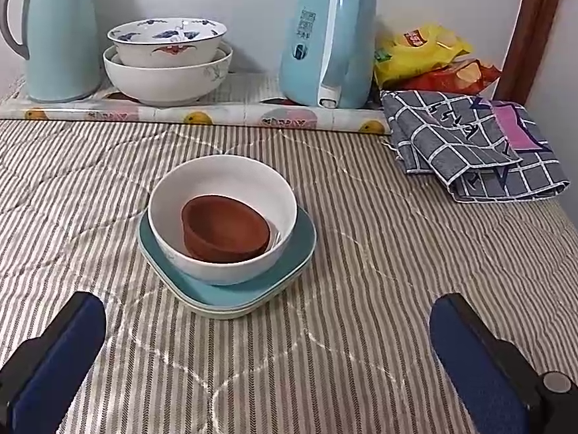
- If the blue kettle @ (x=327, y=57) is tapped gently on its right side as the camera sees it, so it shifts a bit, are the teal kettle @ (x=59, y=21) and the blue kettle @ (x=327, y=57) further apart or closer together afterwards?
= closer together
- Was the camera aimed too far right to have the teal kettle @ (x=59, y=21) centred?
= yes
